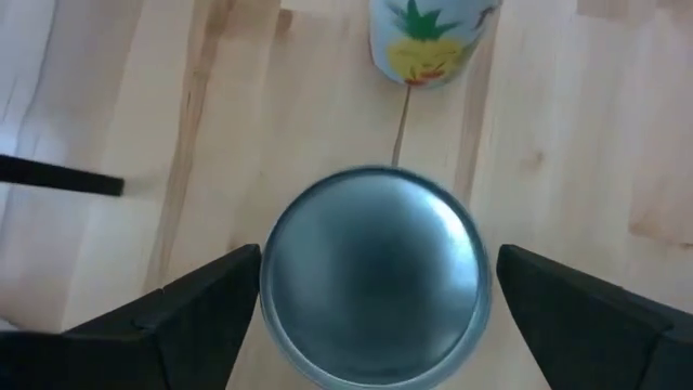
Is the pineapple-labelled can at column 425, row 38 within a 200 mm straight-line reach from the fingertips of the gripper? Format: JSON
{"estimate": true}
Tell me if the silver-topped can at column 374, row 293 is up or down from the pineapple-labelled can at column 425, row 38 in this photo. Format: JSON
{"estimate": "down"}
